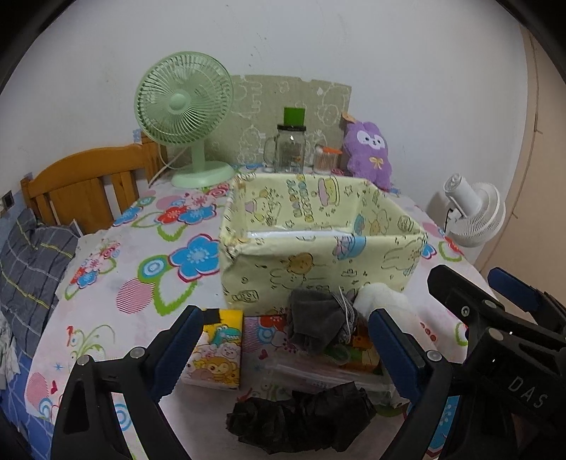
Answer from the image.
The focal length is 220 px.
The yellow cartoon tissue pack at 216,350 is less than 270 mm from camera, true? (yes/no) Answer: Yes
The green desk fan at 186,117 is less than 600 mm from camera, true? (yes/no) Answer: Yes
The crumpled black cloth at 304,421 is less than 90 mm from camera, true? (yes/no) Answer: No
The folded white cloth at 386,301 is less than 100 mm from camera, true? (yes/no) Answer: No
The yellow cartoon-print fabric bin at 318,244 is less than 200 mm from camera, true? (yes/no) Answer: Yes
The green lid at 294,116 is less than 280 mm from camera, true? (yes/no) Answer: No
